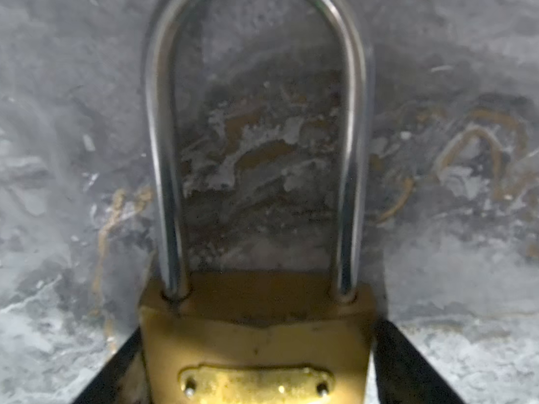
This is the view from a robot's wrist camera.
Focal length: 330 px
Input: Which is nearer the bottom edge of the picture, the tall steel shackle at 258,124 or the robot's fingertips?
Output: The robot's fingertips.
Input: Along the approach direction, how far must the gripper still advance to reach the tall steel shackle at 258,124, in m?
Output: About 0.008 meters.
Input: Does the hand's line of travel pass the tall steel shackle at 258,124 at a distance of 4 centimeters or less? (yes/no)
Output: No.
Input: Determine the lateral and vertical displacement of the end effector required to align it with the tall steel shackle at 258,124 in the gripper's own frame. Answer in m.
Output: Left: 0.001 meters, up: 0.060 meters.
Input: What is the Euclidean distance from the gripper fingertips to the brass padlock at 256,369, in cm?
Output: About 1.5 centimeters.
